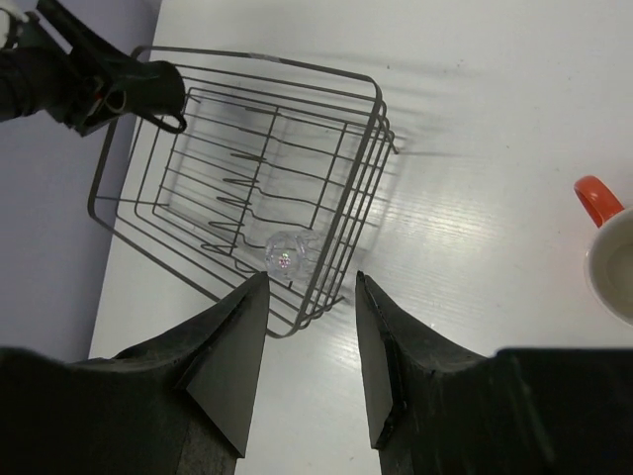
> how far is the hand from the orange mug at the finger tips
230 mm.
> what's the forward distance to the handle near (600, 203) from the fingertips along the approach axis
102 mm.
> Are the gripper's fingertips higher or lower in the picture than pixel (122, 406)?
Higher.
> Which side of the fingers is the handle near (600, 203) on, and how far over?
190 mm to the right.
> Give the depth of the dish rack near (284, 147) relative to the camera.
519 mm.
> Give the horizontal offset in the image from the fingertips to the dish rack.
51 mm to the left.
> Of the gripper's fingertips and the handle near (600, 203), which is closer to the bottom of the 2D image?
The gripper's fingertips.
